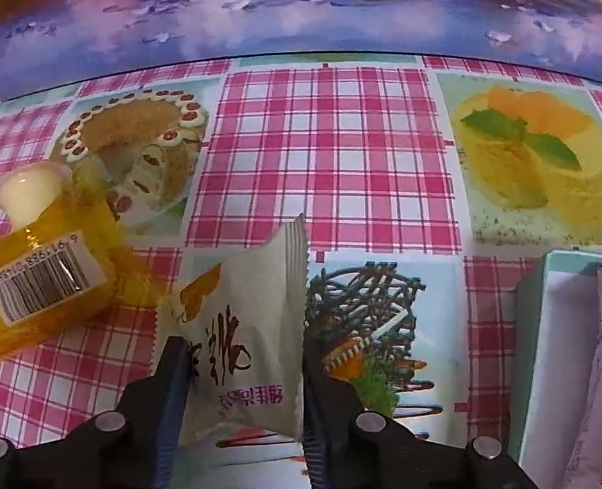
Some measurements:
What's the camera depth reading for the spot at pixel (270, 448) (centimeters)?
12.9
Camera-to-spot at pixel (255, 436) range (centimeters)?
13.2
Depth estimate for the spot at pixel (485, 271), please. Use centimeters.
15.3
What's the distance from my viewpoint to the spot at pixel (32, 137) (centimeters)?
22.8
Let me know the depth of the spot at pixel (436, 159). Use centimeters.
18.1
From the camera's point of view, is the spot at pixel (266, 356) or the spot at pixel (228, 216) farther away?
spot at pixel (228, 216)
